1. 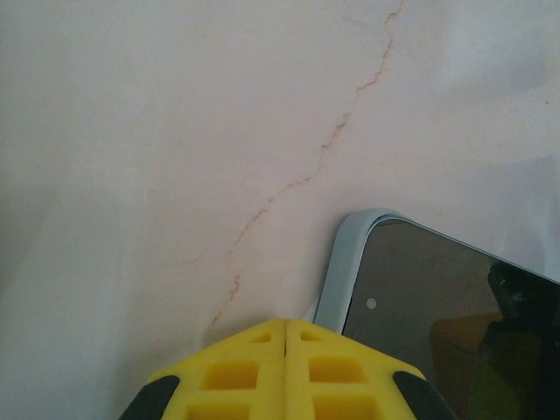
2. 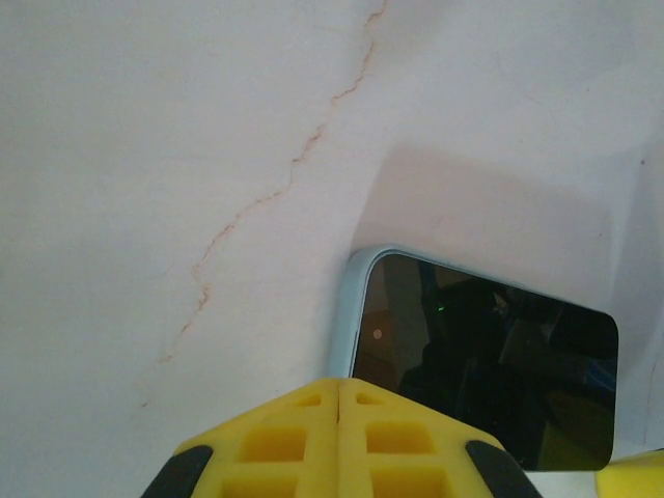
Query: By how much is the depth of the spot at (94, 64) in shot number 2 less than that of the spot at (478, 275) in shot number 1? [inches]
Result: 1.3 inches.
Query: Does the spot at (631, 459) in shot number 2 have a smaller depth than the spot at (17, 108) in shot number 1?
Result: No.
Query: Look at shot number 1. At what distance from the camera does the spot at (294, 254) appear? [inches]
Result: 4.0 inches.
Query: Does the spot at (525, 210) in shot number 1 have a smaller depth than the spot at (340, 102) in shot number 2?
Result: No.
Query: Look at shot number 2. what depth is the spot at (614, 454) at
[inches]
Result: 8.6 inches.
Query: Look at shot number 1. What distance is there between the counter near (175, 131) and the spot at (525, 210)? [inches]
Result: 7.6 inches.
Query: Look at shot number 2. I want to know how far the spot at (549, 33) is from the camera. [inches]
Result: 8.4 inches.
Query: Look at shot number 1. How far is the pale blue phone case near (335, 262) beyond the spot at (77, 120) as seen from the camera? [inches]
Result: 1.2 inches.
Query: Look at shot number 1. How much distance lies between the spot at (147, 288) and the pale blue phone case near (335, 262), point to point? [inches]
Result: 2.1 inches.
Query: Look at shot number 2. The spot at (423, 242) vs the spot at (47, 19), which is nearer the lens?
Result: The spot at (47, 19).
